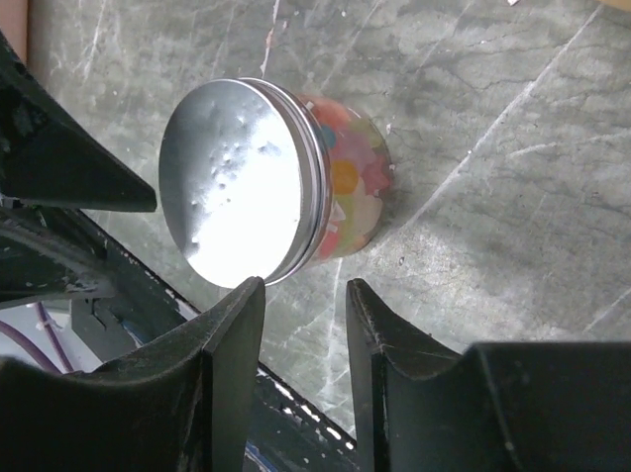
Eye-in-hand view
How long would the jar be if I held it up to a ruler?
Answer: Around 10.3 centimetres
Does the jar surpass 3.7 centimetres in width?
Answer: Yes
